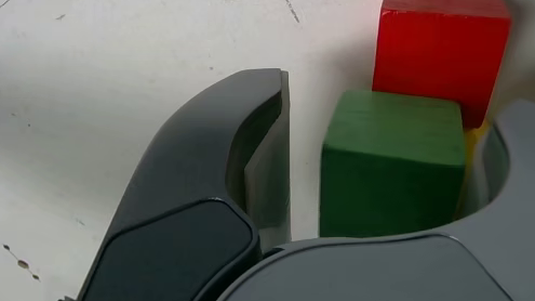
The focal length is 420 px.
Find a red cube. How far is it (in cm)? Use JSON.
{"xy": [443, 34], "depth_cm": 13.0}
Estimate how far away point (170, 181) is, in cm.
8.2
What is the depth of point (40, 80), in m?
0.244
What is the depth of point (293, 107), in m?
0.208
